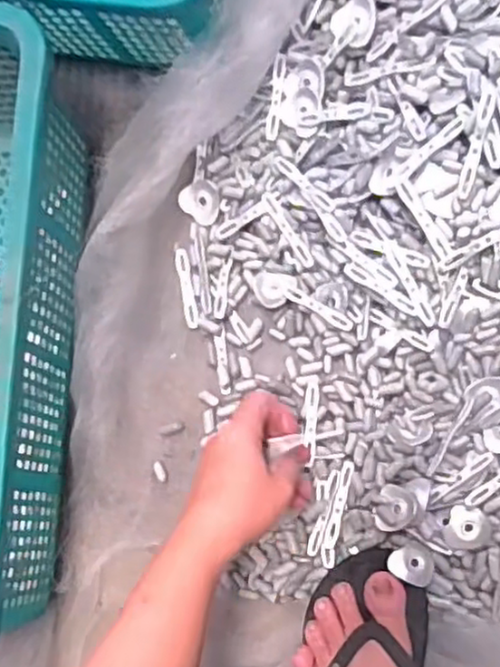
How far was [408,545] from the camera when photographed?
0.499m

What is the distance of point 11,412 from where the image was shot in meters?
0.501

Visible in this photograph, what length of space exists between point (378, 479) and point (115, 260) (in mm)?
273

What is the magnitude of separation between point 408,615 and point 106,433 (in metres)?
0.289

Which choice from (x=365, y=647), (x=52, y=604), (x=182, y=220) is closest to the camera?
(x=365, y=647)

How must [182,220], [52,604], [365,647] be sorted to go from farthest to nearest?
[182,220] > [52,604] > [365,647]

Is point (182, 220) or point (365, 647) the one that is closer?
point (365, 647)

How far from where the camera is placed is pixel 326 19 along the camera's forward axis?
591 millimetres

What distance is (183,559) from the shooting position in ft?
1.307

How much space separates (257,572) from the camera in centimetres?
53.1

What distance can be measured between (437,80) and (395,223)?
0.329ft

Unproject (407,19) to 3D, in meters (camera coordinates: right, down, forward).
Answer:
(0.120, -0.225, 0.553)

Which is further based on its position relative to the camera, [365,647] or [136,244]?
[136,244]

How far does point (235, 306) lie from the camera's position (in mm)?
606

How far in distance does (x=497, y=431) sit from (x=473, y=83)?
24.3 cm

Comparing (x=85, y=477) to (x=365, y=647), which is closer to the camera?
(x=365, y=647)

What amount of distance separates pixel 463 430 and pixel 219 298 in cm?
23.3

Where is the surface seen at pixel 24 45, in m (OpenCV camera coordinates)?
(-0.151, -0.192, 0.567)

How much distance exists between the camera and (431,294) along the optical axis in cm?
53.0

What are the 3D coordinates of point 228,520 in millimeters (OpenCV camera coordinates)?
(-13, 115, 415)

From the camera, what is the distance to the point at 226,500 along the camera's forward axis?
1.382 ft

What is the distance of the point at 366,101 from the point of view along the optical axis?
55.5 centimetres

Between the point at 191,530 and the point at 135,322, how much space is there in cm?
24.6
